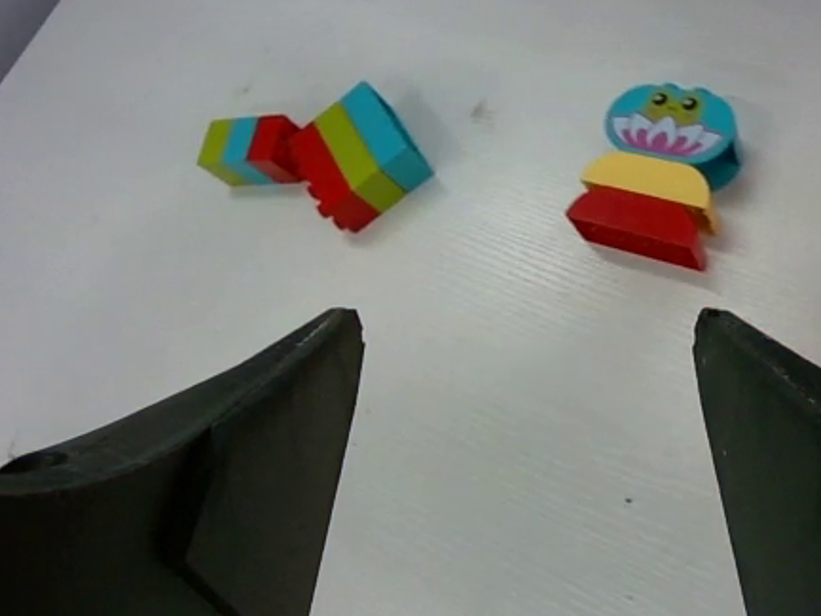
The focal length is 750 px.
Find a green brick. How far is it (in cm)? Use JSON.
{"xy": [368, 181], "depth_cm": 40.4}
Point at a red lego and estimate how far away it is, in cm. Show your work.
Position in the image: (655, 228)
Edges: (571, 206), (701, 240)
Size in the image = √((701 − 571)² + (240 − 206)²) = 134 px
Real size ≈ 6.2 cm
Distance from the camera = focal length × real size / size in the image = 750 × 6.2 / 134 = 34.7 cm
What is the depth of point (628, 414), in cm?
33.0
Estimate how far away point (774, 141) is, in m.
0.36
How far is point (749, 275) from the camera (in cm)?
33.8
